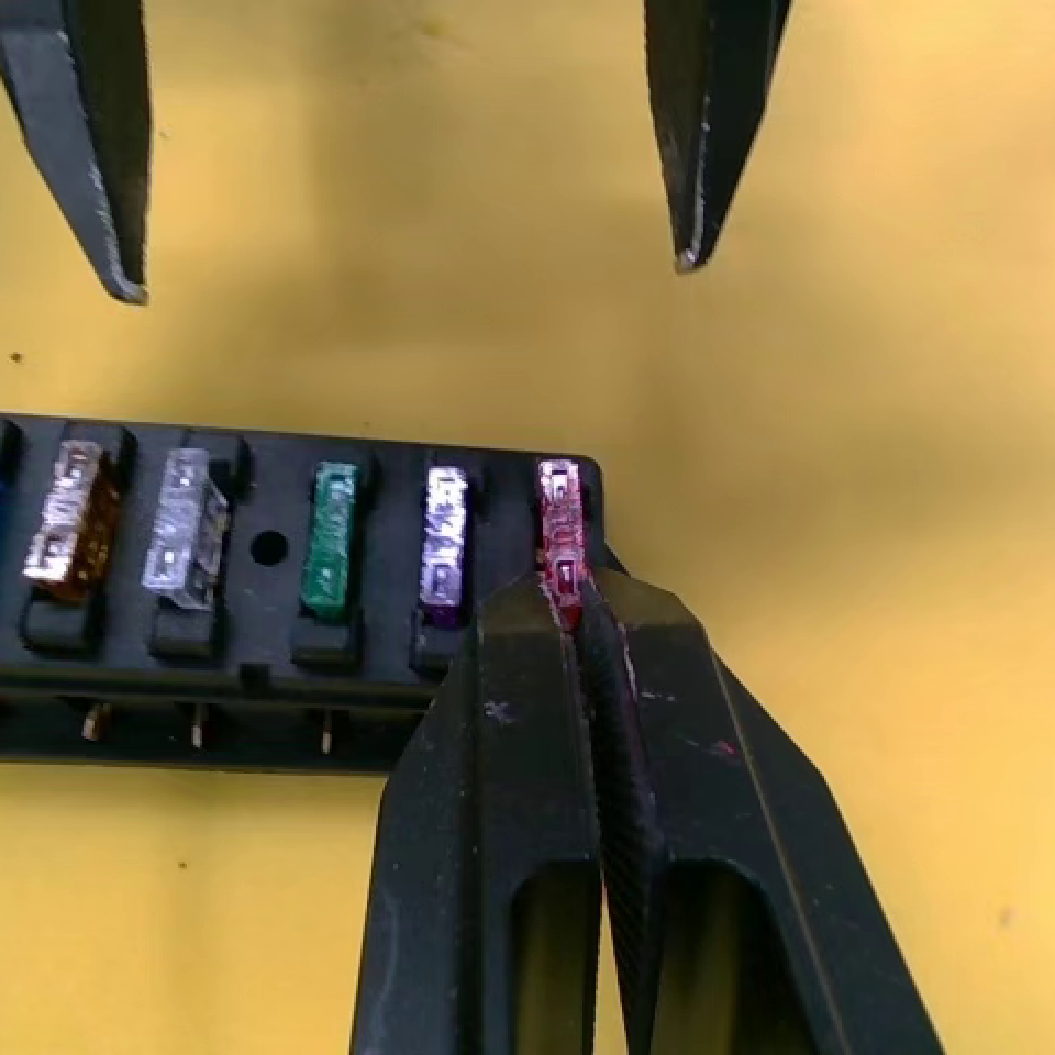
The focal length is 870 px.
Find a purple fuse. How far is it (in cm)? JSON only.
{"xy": [449, 489], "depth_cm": 11.4}
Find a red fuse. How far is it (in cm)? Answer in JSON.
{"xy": [561, 493], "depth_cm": 11.2}
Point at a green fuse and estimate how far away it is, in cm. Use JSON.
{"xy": [337, 478], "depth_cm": 11.3}
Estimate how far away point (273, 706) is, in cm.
11.0
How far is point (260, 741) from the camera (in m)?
0.119
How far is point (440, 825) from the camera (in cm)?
6.2
